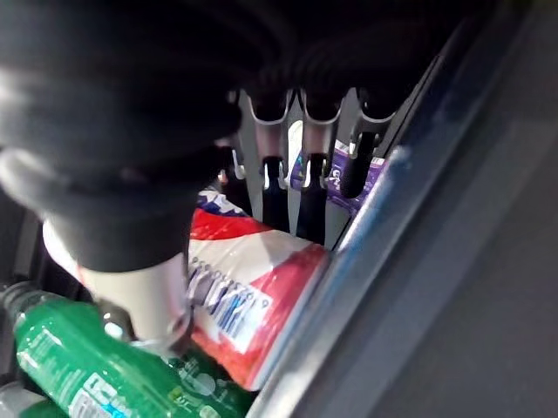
the white barcode label at <237, 306> width ... 0.9 in
measured depth of the white barcode label at <237, 306> ... 3.7 in
